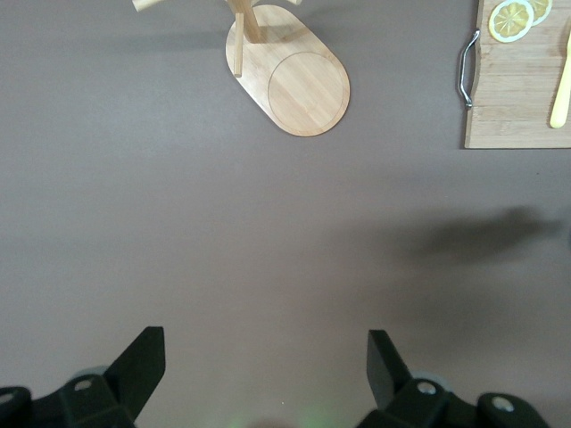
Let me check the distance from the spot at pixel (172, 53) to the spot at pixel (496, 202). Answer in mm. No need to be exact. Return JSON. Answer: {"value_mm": 585}
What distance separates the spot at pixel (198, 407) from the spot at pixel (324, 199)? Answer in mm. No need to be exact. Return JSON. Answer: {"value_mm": 482}
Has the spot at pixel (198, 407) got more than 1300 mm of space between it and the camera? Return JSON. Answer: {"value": false}
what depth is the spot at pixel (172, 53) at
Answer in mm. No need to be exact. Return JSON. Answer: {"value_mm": 541}
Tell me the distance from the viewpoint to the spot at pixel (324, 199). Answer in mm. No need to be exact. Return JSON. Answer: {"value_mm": 587}
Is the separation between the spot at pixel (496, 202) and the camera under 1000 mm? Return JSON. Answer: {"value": true}
